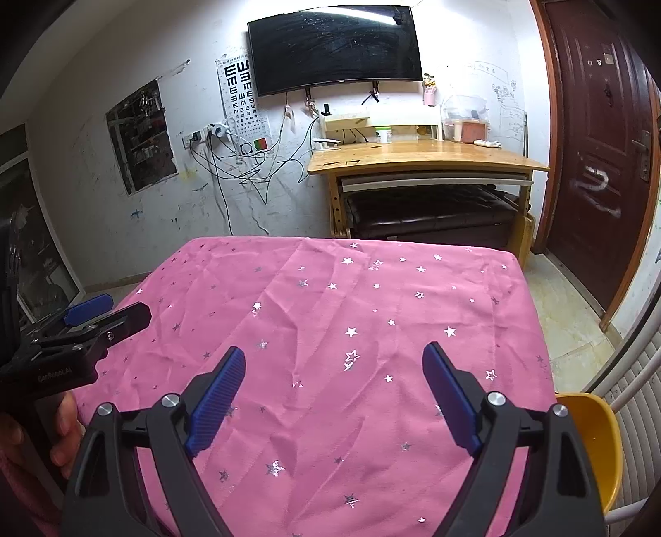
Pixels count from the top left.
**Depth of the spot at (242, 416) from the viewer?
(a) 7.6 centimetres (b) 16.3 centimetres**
b

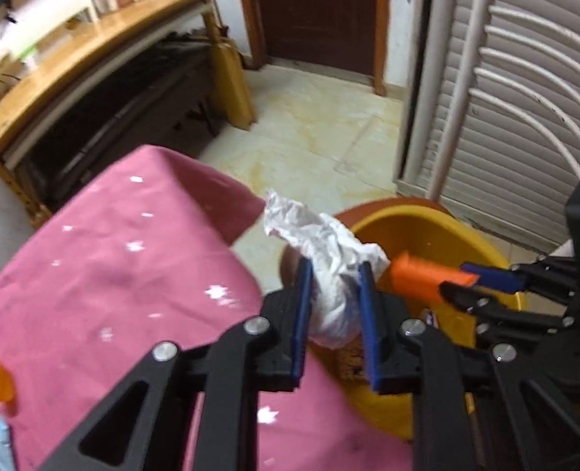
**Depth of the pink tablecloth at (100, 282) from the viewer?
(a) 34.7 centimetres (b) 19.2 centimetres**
b

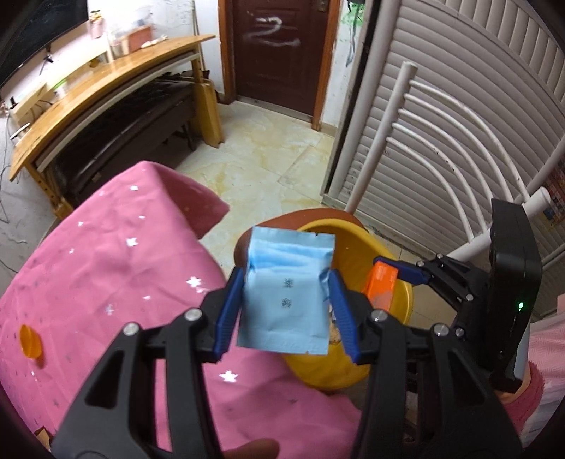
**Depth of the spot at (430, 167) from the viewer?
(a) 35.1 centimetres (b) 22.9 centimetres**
a

